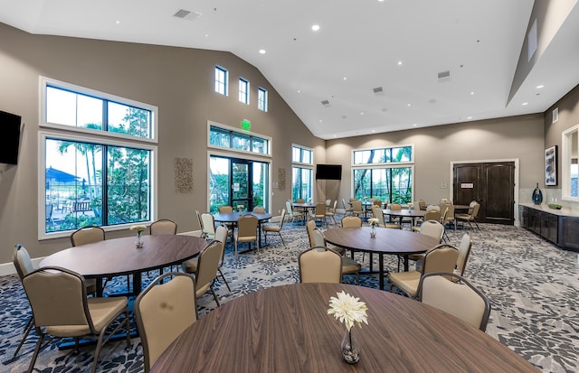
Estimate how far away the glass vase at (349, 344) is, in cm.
106.6
